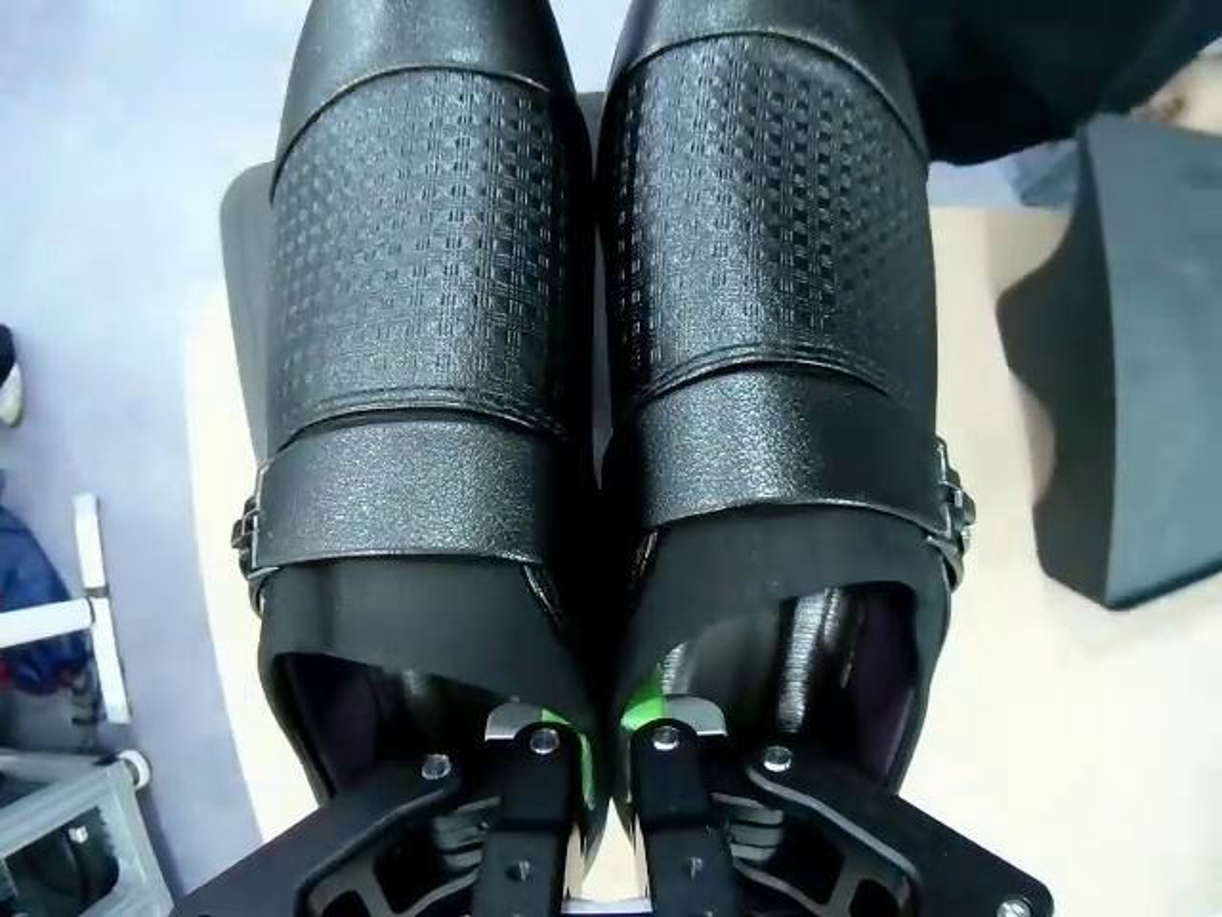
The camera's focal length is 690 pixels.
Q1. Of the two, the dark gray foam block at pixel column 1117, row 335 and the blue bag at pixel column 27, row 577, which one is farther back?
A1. The blue bag is further.

